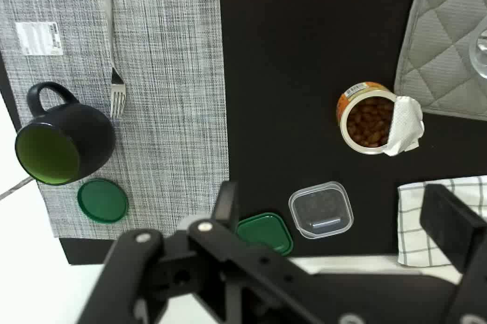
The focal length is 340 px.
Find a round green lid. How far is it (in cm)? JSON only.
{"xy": [103, 200], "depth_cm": 59.3}
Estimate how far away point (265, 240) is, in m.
0.593
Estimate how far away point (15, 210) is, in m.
0.630
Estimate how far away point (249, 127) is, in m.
0.519
